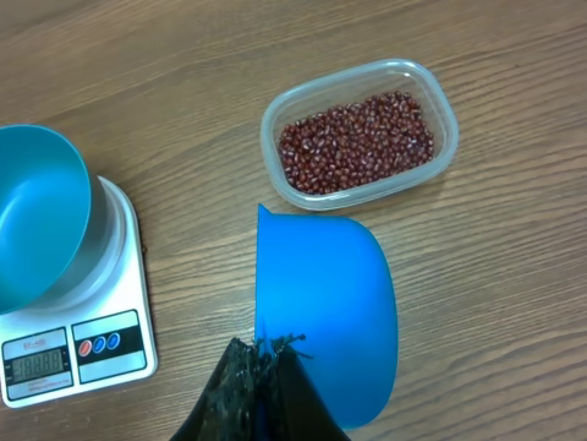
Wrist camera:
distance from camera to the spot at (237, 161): 42 cm
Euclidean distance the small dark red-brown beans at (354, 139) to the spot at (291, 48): 16 cm
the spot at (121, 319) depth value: 36 cm
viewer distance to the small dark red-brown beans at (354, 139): 37 cm
